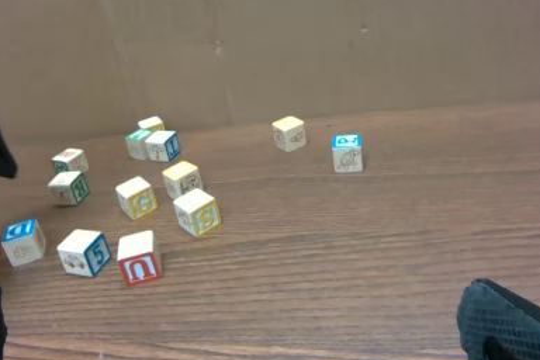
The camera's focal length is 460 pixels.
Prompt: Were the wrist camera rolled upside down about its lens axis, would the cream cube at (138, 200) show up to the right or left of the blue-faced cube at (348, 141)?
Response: Right

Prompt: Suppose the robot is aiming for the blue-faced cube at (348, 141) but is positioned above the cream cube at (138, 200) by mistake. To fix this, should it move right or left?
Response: Right

